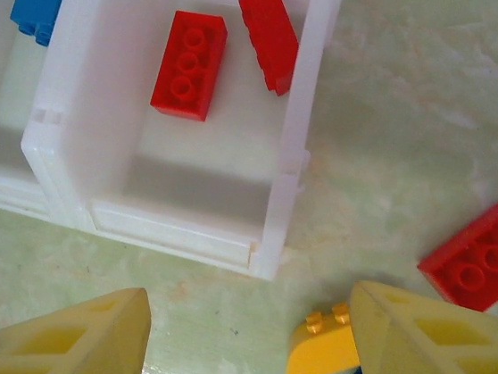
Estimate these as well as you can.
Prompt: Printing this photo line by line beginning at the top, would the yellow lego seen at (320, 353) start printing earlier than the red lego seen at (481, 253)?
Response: no

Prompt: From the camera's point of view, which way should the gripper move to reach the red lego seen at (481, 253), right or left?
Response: right

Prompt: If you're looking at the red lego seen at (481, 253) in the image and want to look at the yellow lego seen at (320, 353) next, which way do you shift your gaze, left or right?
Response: left

